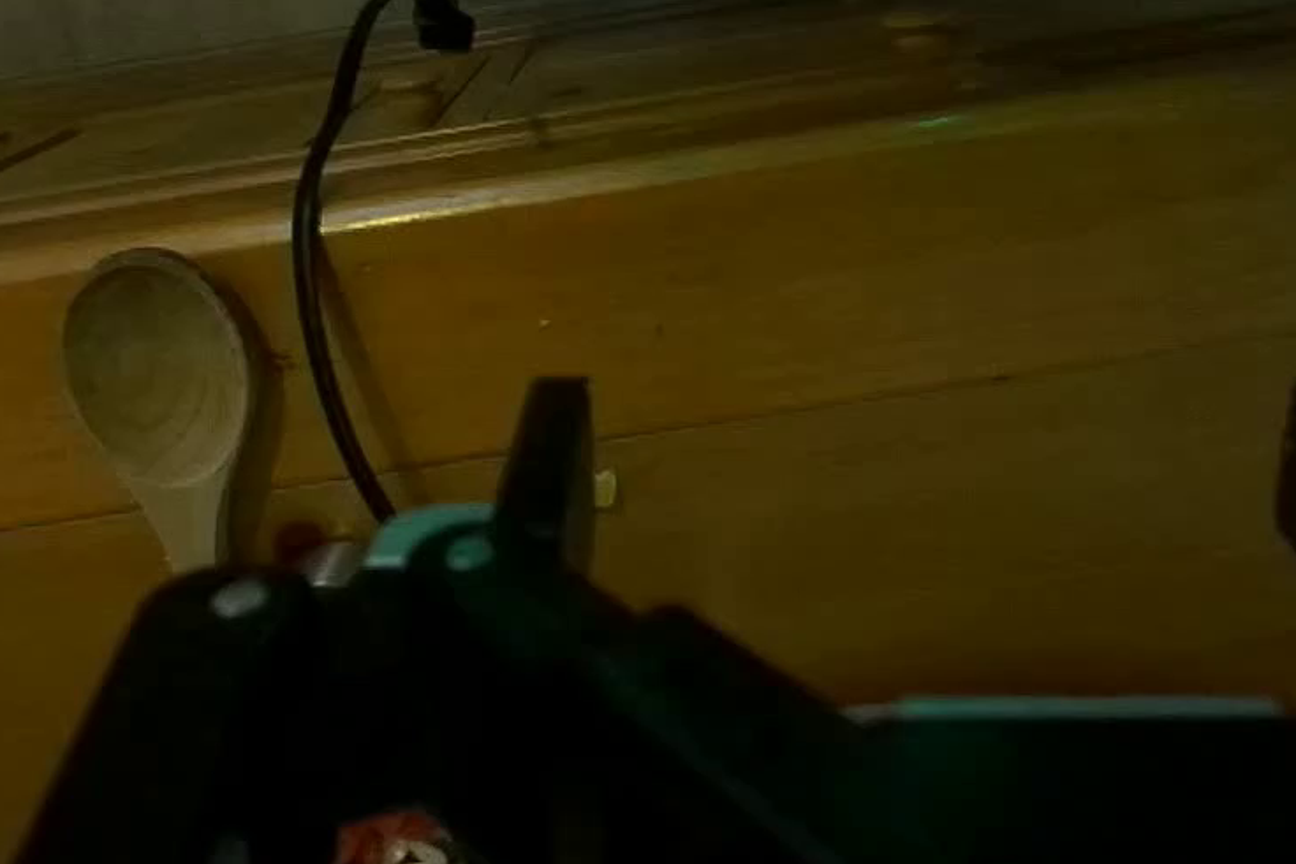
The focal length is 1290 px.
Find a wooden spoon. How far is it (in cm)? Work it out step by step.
Location: (157, 349)
Endpoints: (96, 264), (233, 482)
Apparent size = sqrt((233 - 96)^2 + (482 - 264)^2) = 257 px
Physical size ≈ 7.7 cm
Depth = focal length * physical size / apparent size = 1290 * 7.7 / 257 = 38.6 cm
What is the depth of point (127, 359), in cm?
38.8
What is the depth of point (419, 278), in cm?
38.9
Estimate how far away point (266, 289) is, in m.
0.391
